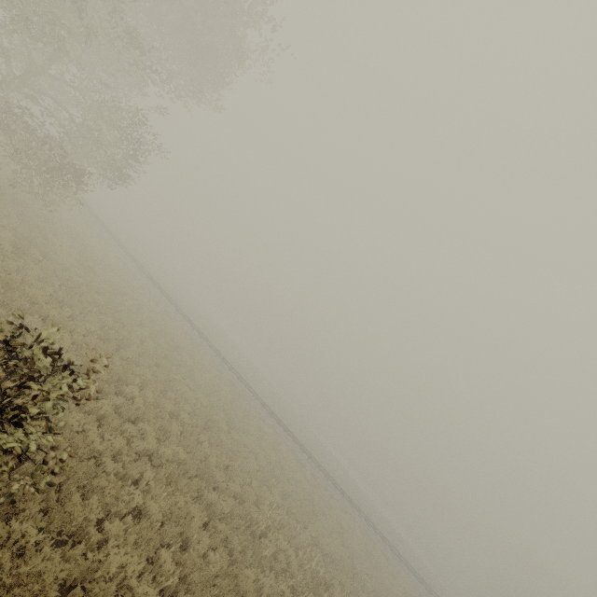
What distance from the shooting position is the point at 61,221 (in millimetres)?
19438

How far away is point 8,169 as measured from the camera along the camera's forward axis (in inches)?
752

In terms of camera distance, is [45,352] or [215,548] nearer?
[45,352]

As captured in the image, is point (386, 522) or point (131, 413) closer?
point (131, 413)

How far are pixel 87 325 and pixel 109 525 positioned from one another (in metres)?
8.13

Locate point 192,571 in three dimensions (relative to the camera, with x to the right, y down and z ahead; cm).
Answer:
(-245, 632, 691)

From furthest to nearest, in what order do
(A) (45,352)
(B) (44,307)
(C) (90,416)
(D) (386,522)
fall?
(D) (386,522), (B) (44,307), (C) (90,416), (A) (45,352)

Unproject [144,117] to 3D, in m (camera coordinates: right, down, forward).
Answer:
(-8.24, -9.68, 15.93)

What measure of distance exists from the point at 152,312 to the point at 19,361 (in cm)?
1841

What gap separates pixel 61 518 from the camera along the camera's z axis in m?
5.34

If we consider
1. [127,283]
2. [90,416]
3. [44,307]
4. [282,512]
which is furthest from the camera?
[127,283]

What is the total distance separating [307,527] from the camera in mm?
15648

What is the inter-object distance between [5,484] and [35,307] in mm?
6587

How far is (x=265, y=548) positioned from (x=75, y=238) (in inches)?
825

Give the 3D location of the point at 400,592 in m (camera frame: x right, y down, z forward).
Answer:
(6.87, 19.80, 20.08)

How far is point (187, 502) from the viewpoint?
8.88 metres

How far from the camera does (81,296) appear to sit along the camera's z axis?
1380cm

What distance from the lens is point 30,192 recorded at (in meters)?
15.2

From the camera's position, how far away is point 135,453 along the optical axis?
29.4 ft

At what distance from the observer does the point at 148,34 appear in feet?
61.7

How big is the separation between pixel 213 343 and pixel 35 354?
3017cm

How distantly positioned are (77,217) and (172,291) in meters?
14.8

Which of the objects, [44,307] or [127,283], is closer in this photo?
[44,307]
